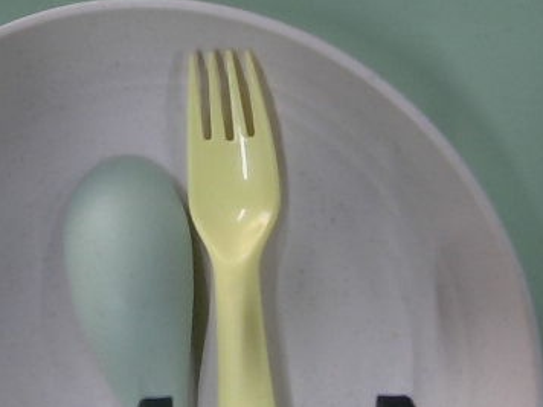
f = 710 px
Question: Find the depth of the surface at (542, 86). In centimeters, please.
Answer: 19.9 centimeters

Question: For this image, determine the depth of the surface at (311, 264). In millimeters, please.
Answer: 199 millimeters

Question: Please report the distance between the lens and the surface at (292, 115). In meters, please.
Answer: 0.193 meters

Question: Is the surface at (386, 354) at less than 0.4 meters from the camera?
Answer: Yes

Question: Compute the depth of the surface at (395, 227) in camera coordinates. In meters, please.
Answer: 0.193 meters

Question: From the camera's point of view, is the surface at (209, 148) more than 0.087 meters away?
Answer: Yes

